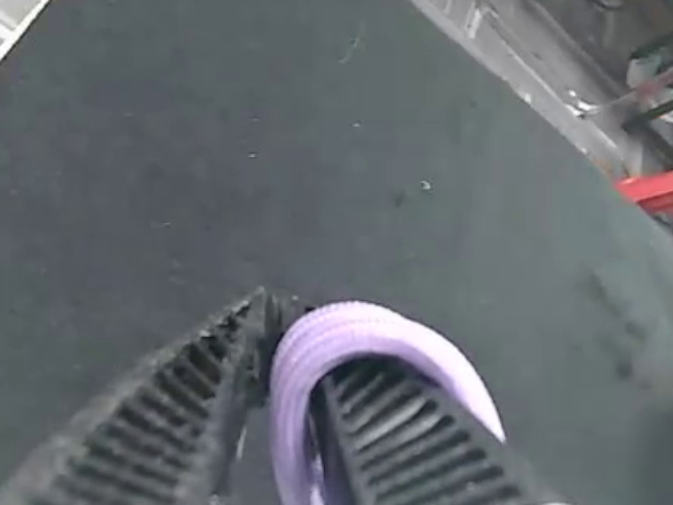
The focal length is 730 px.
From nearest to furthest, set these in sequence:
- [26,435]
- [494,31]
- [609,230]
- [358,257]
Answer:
[26,435], [358,257], [609,230], [494,31]

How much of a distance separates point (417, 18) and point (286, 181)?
206 mm

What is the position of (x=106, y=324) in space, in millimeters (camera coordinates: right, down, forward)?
(-109, 34, 349)

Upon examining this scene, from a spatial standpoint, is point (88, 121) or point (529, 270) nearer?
point (88, 121)

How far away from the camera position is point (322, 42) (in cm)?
48.6

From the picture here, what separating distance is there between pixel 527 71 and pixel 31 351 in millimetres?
1944

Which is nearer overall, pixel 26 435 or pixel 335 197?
pixel 26 435

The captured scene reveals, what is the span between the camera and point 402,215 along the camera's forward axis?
0.483m

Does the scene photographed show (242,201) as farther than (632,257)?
No

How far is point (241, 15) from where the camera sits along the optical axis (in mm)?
451

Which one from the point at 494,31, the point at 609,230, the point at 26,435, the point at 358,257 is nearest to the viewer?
the point at 26,435

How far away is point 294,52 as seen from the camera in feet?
1.534

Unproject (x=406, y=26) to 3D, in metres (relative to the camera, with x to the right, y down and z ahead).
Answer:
(0.053, -0.172, 0.542)

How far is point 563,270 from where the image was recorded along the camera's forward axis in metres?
0.567

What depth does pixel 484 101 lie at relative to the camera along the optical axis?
1.877 feet

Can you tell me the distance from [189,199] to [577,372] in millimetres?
318

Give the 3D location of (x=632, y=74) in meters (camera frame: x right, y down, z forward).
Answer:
(0.994, -0.598, 2.411)

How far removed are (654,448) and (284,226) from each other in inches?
13.80

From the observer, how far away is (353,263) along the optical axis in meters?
0.447

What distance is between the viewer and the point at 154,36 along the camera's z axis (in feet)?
1.340

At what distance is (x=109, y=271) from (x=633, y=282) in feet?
1.462

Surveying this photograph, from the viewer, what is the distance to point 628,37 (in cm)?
247.3

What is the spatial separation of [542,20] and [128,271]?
2091mm
